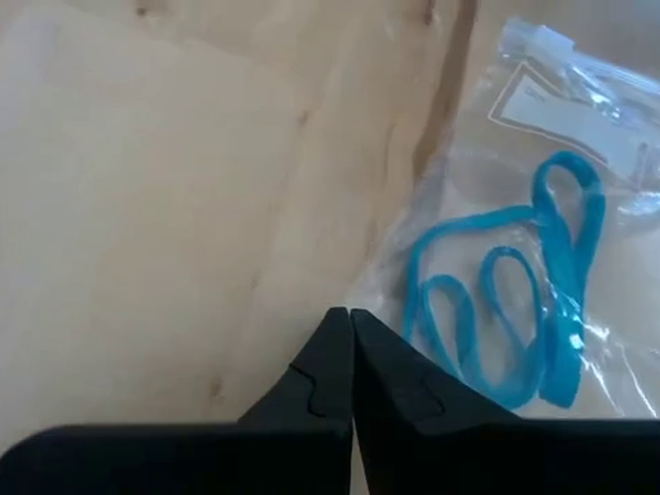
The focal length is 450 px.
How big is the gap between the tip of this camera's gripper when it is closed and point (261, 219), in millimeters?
36

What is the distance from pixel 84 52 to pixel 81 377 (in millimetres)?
88

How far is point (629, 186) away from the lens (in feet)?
0.507

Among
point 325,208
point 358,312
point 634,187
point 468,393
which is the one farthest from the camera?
point 634,187

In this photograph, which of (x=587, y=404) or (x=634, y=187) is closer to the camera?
(x=587, y=404)

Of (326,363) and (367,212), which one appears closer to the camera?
(326,363)

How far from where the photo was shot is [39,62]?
0.115 metres

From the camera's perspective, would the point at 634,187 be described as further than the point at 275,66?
Yes

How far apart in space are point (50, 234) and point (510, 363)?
121mm

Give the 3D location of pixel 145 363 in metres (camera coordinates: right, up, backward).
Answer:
(-0.042, -0.026, -0.098)

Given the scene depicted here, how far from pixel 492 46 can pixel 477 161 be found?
0.050 m

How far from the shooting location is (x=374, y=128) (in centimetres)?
13.6

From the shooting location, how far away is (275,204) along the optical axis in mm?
119

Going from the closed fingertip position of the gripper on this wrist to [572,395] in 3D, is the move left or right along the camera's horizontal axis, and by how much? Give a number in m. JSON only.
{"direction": "right", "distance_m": 0.062}

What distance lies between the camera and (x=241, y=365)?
103 mm

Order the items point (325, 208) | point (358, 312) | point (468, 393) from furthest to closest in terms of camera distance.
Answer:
point (325, 208), point (358, 312), point (468, 393)

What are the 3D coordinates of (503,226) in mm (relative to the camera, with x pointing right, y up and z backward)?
(52, 6, -135)

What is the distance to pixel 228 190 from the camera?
11.8cm

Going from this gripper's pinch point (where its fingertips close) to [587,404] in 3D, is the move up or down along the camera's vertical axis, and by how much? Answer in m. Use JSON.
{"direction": "down", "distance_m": 0.023}

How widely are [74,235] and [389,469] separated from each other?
0.284 feet

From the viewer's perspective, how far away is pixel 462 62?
0.506 feet

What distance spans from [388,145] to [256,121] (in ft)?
0.130

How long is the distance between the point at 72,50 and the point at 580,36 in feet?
0.587

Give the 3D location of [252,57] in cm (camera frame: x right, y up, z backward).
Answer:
(-2.4, 5.8, -13.4)

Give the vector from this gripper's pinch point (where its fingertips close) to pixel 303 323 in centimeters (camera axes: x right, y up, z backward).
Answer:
(-1.1, 0.1, -0.1)

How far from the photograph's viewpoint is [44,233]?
10.1 cm

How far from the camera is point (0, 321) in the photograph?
0.092 meters
